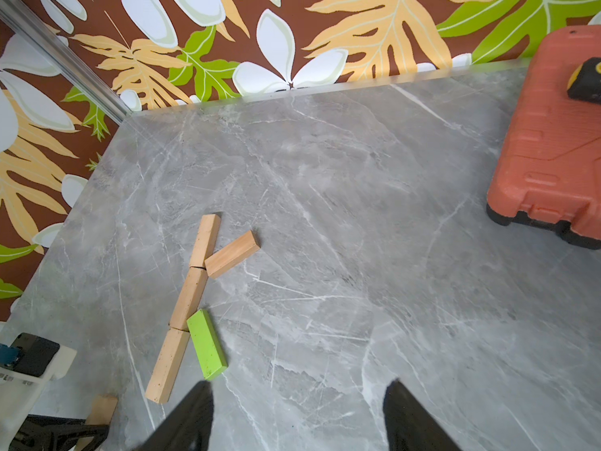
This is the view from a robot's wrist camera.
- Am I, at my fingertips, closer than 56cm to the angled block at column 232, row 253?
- yes
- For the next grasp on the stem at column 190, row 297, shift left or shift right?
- left
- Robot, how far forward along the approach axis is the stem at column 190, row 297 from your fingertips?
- approximately 21.9cm
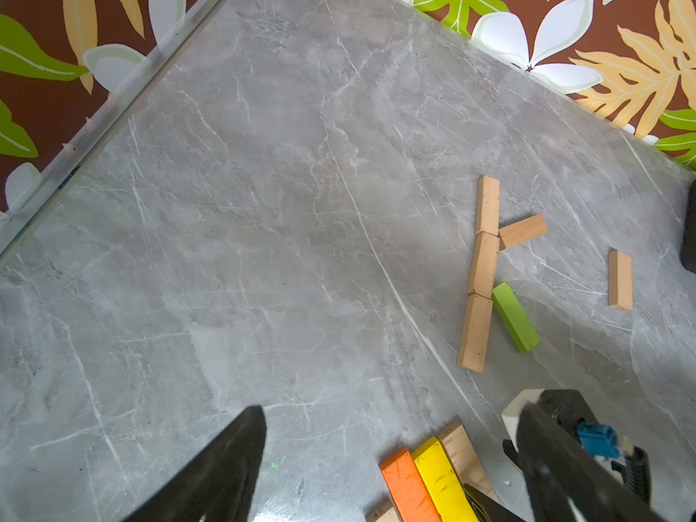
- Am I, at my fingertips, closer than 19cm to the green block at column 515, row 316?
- no
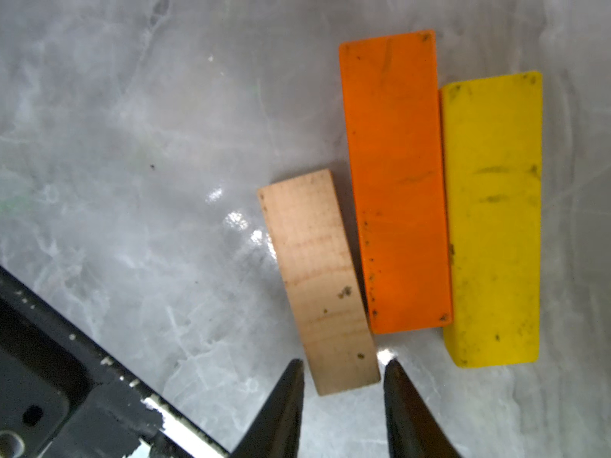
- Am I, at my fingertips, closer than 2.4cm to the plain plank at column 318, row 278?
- no
